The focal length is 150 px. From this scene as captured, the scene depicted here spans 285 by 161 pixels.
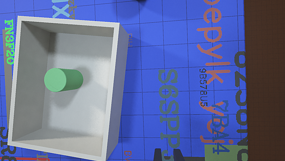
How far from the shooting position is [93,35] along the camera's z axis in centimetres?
17.9

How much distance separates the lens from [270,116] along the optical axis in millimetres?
832

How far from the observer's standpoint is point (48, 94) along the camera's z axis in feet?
0.631

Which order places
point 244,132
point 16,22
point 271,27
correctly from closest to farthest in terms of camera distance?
point 244,132
point 16,22
point 271,27

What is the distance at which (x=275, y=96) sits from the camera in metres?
0.826

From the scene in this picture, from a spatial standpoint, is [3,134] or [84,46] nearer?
[84,46]

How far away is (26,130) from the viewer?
17.3 cm

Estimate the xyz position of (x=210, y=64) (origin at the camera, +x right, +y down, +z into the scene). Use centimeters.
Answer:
(7.8, -1.8, 16.9)

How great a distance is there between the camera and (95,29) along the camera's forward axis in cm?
15.5

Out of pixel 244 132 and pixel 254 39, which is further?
pixel 254 39

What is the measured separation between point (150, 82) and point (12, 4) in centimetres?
21.3

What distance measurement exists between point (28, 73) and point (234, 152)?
0.250 meters

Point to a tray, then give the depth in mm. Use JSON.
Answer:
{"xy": [74, 108], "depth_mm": 188}

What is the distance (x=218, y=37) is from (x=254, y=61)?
0.871 metres

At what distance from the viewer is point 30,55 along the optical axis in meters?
0.166

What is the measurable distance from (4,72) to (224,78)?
0.934 ft

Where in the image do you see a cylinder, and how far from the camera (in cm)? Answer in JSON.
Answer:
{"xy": [63, 79], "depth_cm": 15.3}

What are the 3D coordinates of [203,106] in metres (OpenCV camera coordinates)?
(0.071, 0.031, 0.171)

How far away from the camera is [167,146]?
7.00 inches
